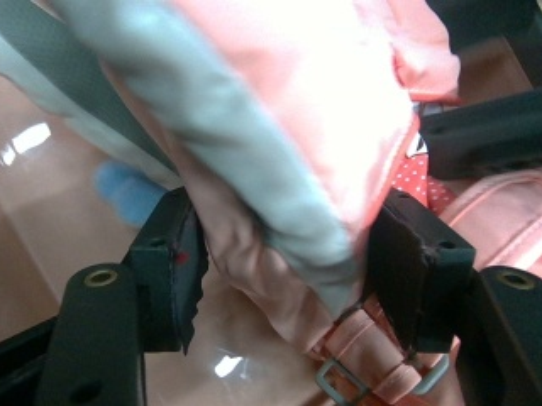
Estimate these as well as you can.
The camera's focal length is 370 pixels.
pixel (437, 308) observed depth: 76 millimeters.
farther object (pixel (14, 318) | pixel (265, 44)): Pixel (14, 318).
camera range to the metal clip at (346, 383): 98 millimeters.
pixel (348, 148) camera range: 81 millimeters.
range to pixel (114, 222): 149 millimeters.
